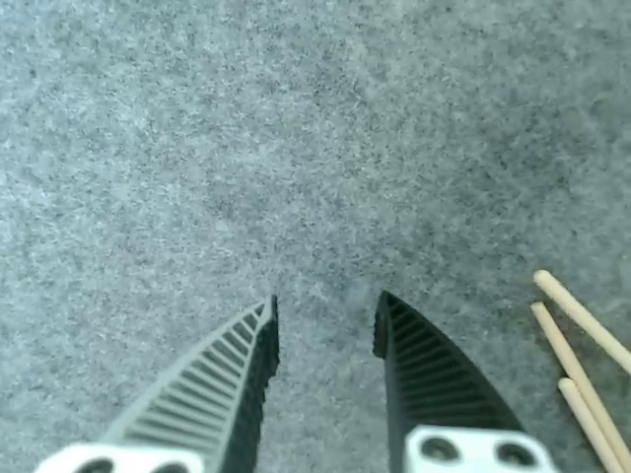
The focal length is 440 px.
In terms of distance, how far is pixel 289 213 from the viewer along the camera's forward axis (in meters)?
0.16

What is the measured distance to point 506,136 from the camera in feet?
0.53

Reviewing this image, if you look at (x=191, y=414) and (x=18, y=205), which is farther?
(x=18, y=205)

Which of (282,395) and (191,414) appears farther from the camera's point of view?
(282,395)

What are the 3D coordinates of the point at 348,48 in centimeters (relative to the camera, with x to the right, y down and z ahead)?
(1.2, -6.7, 15.8)

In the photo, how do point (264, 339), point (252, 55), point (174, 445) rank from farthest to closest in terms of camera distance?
point (252, 55)
point (264, 339)
point (174, 445)

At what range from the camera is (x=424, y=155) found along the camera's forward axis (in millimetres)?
163

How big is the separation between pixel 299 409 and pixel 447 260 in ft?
0.26

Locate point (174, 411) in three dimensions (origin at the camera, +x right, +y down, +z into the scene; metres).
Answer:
(-0.026, 0.033, 0.084)

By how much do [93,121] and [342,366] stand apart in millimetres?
126

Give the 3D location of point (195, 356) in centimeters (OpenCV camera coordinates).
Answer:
(-2.7, 2.7, 10.2)

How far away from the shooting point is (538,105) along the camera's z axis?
0.532ft

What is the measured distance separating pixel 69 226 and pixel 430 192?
0.13 metres

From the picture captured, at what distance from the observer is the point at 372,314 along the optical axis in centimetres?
16.7

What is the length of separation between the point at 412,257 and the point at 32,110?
0.15 m

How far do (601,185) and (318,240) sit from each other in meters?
0.11

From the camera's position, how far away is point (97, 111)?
0.518 feet

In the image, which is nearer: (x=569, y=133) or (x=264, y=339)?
(x=264, y=339)

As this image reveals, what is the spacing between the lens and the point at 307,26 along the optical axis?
15.7 centimetres

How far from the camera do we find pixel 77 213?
0.16 meters

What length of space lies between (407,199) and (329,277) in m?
0.04

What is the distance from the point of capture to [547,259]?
6.60 inches

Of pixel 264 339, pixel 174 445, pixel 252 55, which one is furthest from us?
pixel 252 55
